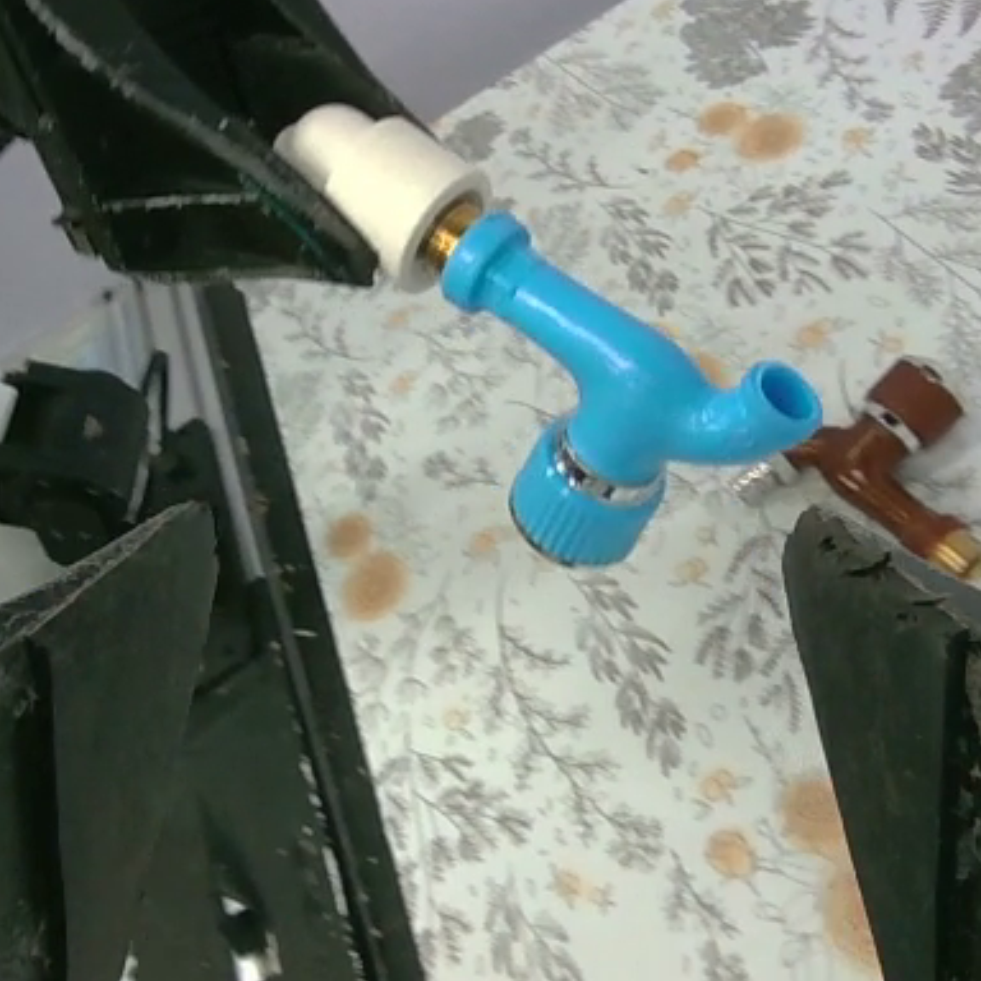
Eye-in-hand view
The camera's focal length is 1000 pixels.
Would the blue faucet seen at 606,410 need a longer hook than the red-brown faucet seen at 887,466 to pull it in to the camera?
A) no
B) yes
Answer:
A)
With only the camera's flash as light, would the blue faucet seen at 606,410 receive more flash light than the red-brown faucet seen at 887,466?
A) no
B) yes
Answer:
B)
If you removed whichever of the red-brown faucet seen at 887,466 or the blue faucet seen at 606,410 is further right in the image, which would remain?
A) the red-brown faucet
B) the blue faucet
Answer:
B)
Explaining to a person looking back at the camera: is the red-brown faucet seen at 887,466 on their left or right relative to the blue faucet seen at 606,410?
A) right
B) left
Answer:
B)
